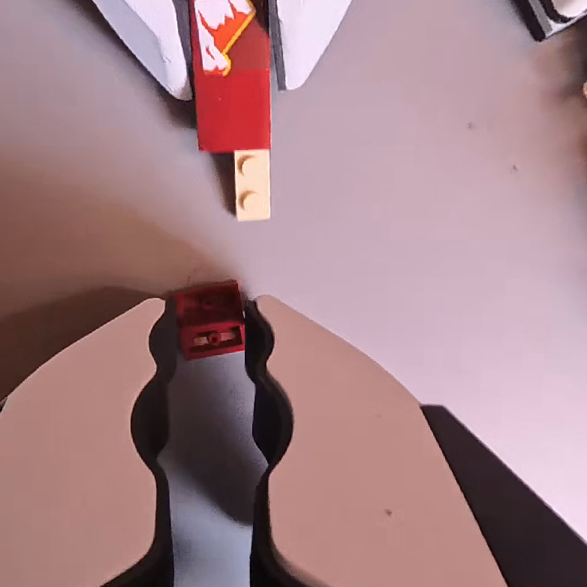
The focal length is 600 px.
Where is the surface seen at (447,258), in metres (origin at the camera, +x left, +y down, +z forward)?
(-0.036, -0.008, 0.156)

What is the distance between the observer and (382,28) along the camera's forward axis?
156mm

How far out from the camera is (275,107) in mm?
152

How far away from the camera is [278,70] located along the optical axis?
139 mm

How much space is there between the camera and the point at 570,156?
0.527 feet

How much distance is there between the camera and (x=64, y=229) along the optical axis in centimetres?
14.5

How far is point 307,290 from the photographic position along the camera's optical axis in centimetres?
15.1

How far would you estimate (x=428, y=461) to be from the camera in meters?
0.087

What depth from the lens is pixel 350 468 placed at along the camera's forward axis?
0.084m

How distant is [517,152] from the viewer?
159mm
